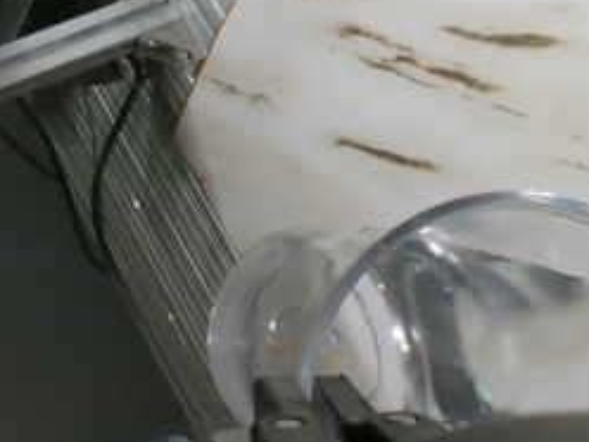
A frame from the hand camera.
What's the range from the camera to point (212, 41)?
a. 212.6 cm
b. 73.9 cm
c. 125.3 cm
Answer: b.
how far point (136, 72) from point (141, 383)
a. 42.8 cm
b. 8.9 cm
c. 19.6 cm
Answer: a.
Give me the depth of point (141, 383).
a. 116.8 cm
b. 56.9 cm
Answer: a.
